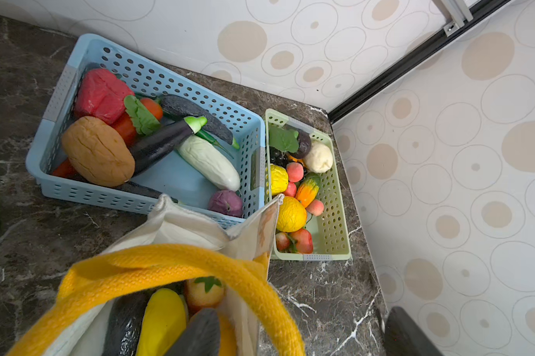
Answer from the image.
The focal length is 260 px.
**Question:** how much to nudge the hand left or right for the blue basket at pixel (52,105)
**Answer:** 28.4 cm to the left

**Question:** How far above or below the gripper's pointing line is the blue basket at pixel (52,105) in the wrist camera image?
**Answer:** 2.2 cm up

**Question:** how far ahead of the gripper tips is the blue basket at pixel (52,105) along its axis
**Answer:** 24.7 cm

